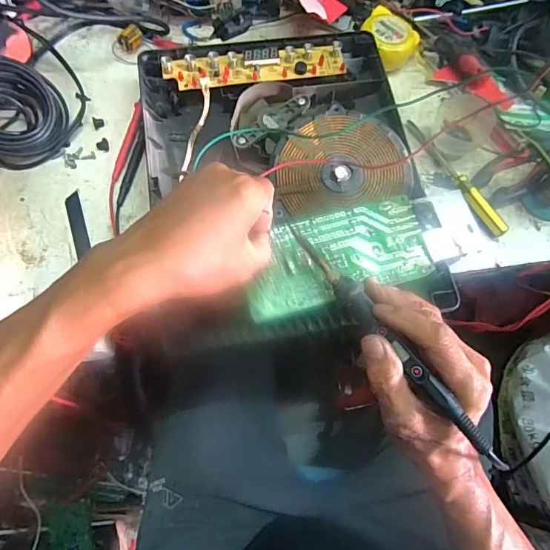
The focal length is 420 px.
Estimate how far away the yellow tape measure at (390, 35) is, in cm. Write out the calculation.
Edges: (375, 7), (407, 62)
Physical span across the line of sight: about 7.9 cm
Apparent span = sqrt((407 - 375)^2 + (62 - 7)^2) = 64 px
Depth = focal length * physical span / apparent span = 420 * 7.9 / 64 = 51.8 cm
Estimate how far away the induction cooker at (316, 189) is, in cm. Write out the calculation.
Edges: (149, 193), (424, 193)
Physical span across the line of sight: about 28.4 cm
Apparent span = 424 - 149 = 275 px
Depth = focal length * physical span / apparent span = 420 * 28.4 / 275 = 43.4 cm
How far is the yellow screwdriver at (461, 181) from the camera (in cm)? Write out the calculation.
Edges: (411, 120), (502, 235)
Physical span across the line of sight: about 16.4 cm
Apparent span = sqrt((502 - 411)^2 + (235 - 120)^2) = 147 px
Depth = focal length * physical span / apparent span = 420 * 16.4 / 147 = 46.9 cm
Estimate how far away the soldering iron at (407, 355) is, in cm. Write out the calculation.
Edges: (292, 226), (483, 455)
Physical span across the line of sight: about 22.5 cm
Apparent span = sqrt((483 - 292)^2 + (455 - 226)^2) = 298 px
Depth = focal length * physical span / apparent span = 420 * 22.5 / 298 = 31.7 cm
